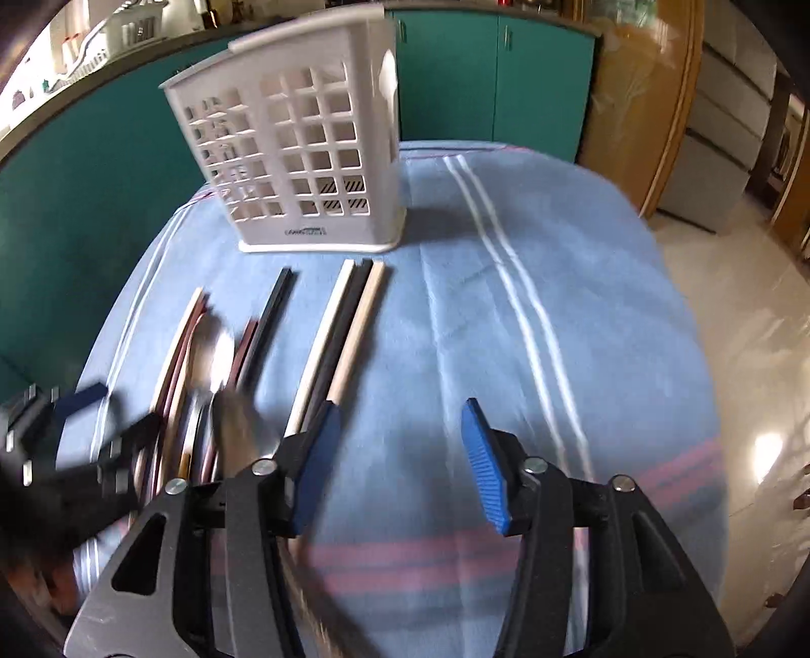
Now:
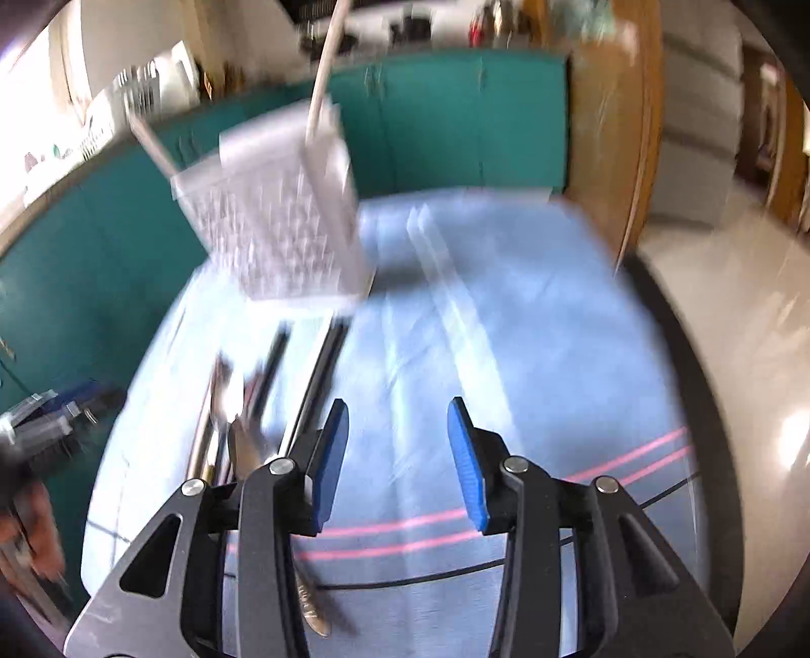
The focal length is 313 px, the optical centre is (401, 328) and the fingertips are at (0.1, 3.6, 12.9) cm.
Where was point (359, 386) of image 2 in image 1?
[387, 357]
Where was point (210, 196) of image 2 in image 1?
[213, 107]
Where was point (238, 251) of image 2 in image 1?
[238, 180]
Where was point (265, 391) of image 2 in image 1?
[263, 351]
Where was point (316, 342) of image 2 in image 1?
[333, 296]
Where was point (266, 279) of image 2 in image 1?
[272, 212]
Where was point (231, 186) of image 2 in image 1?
[241, 96]
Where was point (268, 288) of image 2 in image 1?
[273, 225]
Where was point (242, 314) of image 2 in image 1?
[234, 256]
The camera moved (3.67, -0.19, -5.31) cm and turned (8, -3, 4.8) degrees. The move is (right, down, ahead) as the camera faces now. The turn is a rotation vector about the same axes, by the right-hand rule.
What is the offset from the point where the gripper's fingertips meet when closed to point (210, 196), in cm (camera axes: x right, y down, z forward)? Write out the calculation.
In image 1: (213, 107)
Lens distortion: too large to triangulate
Depth ≈ 20.4 cm
Right of the camera ≈ -15.6 cm
Down from the camera ≈ -10.8 cm
Offset = (right, down, depth) - fingertips = (-15.6, -10.8, 20.4) - (0.1, 3.6, 12.9) = (-15.7, -14.4, 7.5) cm
Between the fingers? no
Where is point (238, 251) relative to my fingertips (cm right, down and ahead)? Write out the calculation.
In image 1: (238, 180)
Lens distortion: too large to triangulate
Depth ≈ 25.1 cm
Right of the camera ≈ -14.8 cm
Down from the camera ≈ -7.1 cm
Offset = (right, down, depth) - fingertips = (-14.8, -7.1, 25.1) - (0.1, 3.6, 12.9) = (-14.9, -10.7, 12.2) cm
Between the fingers? no
